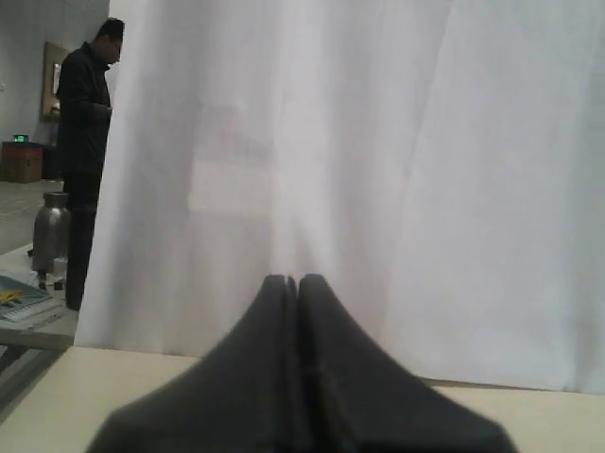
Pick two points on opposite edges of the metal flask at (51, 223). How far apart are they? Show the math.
Physical size ≈ 15.7 cm
Edge pixels: (49, 273), (53, 191)
Size in the image = √((53 − 49)² + (273 − 191)²) = 82 px
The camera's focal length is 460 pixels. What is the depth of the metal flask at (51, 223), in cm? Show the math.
Depth = focal length × physical size ÷ size in the image = 460 × 15.7 ÷ 82 = 88.1 cm
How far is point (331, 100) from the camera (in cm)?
62.5
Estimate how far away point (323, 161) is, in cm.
63.2
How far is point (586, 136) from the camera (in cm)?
66.3
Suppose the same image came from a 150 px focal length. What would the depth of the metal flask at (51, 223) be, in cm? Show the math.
Depth = focal length × physical size ÷ size in the image = 150 × 15.7 ÷ 82 = 28.7 cm
